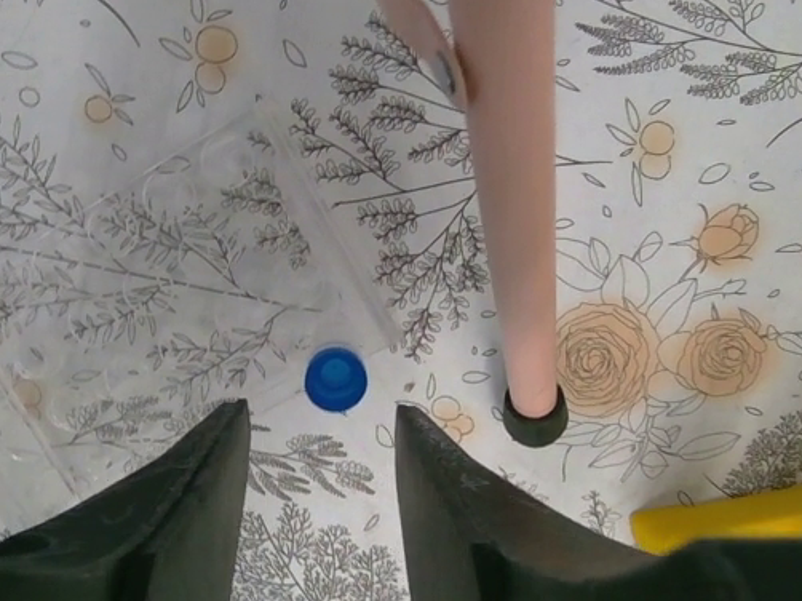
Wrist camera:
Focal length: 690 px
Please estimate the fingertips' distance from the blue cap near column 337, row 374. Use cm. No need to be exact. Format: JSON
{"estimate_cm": 1}

